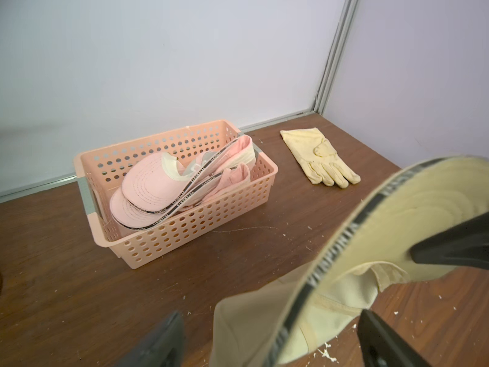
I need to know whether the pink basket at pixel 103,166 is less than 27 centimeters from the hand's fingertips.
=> nope
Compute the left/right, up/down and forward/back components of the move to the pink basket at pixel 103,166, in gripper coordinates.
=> 29.9 centimeters left; 3.0 centimeters down; 29.8 centimeters forward
